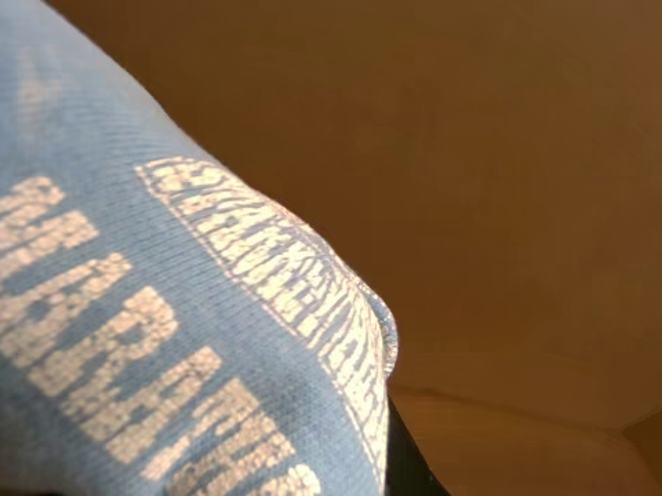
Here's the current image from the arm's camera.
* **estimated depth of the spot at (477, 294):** 0.51 metres.
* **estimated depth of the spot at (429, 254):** 0.44 metres.
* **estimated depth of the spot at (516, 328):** 0.58 metres.
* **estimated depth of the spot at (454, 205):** 0.40 metres.
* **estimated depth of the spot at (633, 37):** 0.32 metres.
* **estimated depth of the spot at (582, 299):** 0.56 metres.
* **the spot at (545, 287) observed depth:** 0.52 metres.
